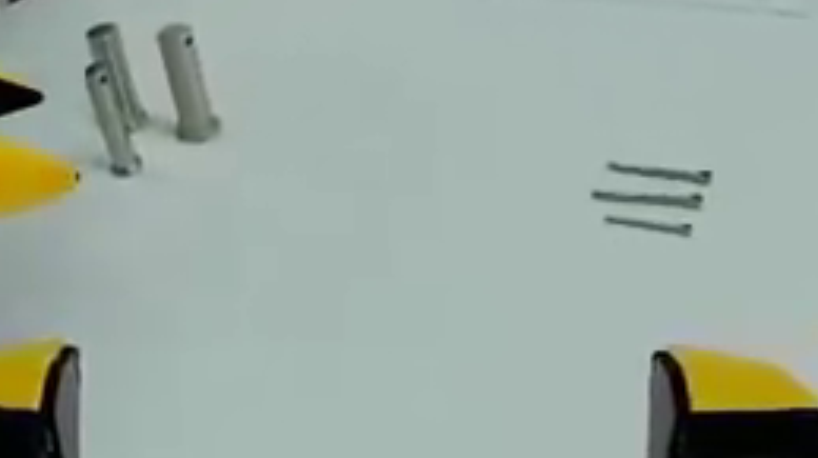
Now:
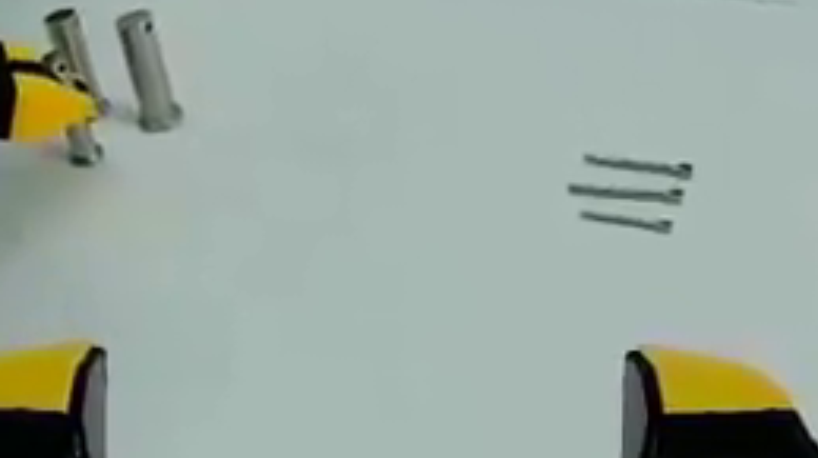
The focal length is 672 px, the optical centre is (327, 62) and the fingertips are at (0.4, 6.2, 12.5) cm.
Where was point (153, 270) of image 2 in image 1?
[189, 275]
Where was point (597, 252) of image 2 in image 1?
[619, 256]
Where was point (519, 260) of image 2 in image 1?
[545, 265]
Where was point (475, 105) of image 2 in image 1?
[501, 118]
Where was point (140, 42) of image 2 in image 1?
[180, 56]
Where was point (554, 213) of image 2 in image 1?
[577, 220]
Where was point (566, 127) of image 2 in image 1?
[589, 138]
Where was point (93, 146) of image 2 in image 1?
[132, 157]
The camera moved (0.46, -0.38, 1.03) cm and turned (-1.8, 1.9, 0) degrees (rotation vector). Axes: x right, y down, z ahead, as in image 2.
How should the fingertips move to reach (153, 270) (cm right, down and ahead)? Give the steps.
In image 1: (189, 275)
Lens distortion: small
Corrected for the turn = (189, 275) rotated by (1.8, -1.9, 0) degrees = (167, 253)
Parallax in y = 253 − 270 = -17 px
Pixels from centre = 253 − 62 = 191 px
Depth = (focal length × move down − pixels from centre × move ahead) ÷ parallax = (672 × (-0.38) − 191 × 1.03) ÷ (-17) = (-255.36 − 196.73) ÷ (-17) = -452.09 ÷ (-17) = 26.6 cm
Right of the camera ≈ -7.3 cm
Down from the camera ≈ 8.7 cm
From the fingertips = (right, down, depth) − fingertips = (-7.3, 8.7, 26.6) − (0.4, 6.2, 12.5) = (-7.7, 2.5, 14.1) cm
Would closing now pinch that exact spot? no
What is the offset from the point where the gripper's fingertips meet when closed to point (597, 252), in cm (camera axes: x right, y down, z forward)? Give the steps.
In image 1: (619, 256)
Lens distortion: too large to triangulate
Depth ≈ 24.3 cm
Right of the camera ≈ 10.7 cm
Down from the camera ≈ 7.5 cm
From the fingertips = (right, down, depth) − fingertips = (10.7, 7.5, 24.3) − (0.4, 6.2, 12.5) = (10.3, 1.3, 11.8) cm
Would closing now pinch that exact spot? no
